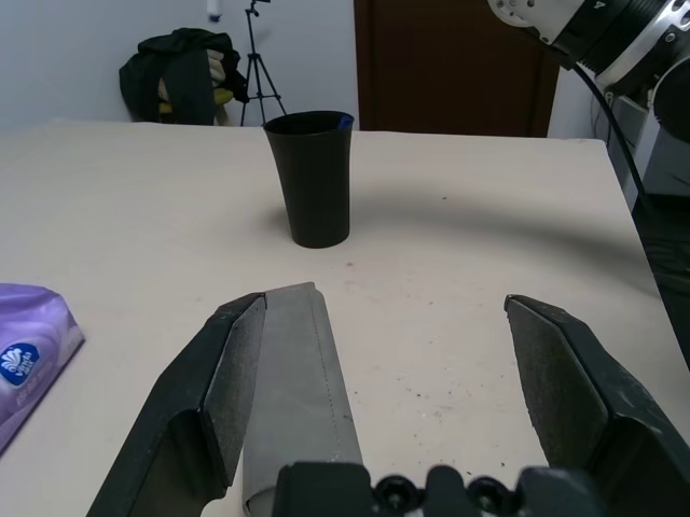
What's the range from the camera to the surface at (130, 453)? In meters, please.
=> 0.067 meters
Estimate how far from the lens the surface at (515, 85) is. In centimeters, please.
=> 190.8 centimeters
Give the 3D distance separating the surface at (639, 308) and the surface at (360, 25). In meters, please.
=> 2.016 meters
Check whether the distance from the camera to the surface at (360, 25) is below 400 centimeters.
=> Yes
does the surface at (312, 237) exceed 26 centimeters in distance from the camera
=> Yes
